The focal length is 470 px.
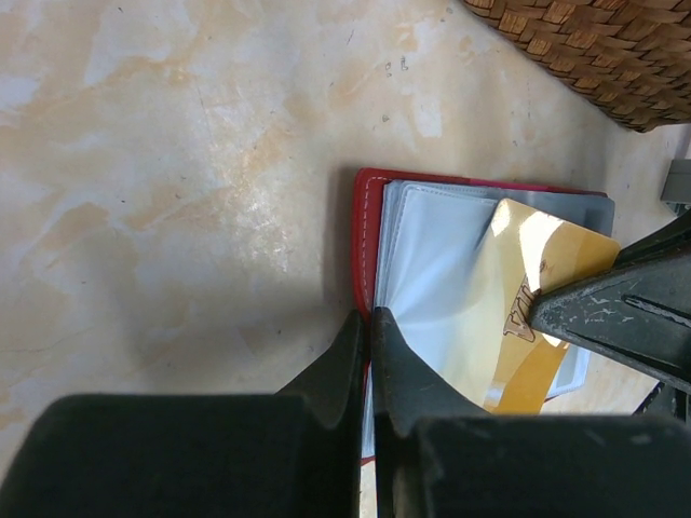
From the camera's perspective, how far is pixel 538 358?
0.189m

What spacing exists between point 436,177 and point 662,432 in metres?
0.140

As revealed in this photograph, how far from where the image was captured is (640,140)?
0.254m

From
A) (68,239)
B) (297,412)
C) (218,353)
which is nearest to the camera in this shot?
(297,412)

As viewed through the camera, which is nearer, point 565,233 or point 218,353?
point 218,353

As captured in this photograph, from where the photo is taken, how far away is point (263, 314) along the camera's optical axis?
0.453 feet

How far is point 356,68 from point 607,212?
14.7 centimetres

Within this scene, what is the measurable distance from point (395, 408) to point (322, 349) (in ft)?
0.266

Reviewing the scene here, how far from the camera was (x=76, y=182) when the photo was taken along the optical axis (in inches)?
4.17

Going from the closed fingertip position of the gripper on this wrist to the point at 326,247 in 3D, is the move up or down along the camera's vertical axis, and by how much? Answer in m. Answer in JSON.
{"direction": "up", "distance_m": 0.023}

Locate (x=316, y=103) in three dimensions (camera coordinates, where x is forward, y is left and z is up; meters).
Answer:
(0.136, 0.008, 0.045)

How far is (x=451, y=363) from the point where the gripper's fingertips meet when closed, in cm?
4.6

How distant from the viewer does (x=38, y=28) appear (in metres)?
0.097

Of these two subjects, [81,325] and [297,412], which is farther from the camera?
[81,325]

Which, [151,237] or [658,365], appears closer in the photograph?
[151,237]

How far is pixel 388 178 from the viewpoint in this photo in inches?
5.75

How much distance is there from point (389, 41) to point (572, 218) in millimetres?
116

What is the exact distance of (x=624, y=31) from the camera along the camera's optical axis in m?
0.156

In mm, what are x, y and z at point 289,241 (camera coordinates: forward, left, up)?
(139, 16, 5)

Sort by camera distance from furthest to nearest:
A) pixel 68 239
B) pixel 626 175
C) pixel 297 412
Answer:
pixel 626 175 > pixel 68 239 > pixel 297 412

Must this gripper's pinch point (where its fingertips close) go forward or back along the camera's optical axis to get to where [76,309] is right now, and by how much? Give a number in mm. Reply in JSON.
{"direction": "back", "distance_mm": 39}

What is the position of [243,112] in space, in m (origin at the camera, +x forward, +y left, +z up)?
(0.124, 0.027, 0.039)

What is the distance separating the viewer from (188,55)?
11.4 centimetres

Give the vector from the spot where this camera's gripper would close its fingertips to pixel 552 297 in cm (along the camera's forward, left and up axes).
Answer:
(2.7, -7.2, 0.5)

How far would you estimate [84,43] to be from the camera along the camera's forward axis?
102mm

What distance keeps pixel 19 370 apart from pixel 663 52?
219 millimetres

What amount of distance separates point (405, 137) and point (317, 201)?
0.040m
